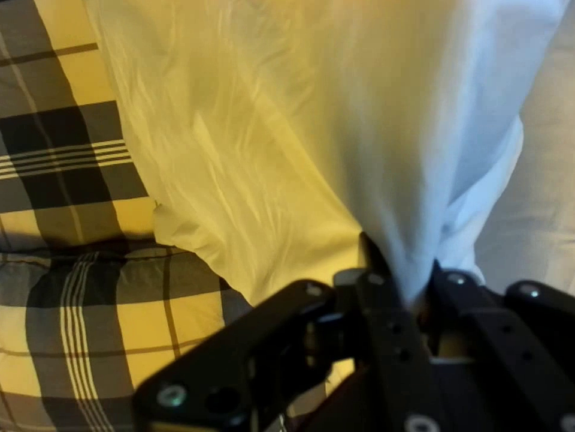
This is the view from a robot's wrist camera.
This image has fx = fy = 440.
the surface at (120, 402) further than 900 millimeters from cam
Return a boolean. Answer: False
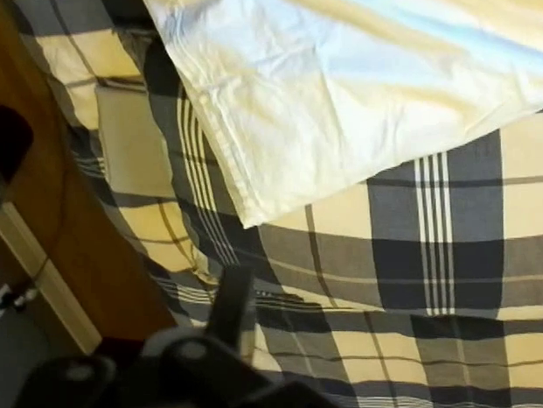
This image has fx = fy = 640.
the surface at (294, 89) further than 500 millimeters from cam
Return a boolean. Answer: True
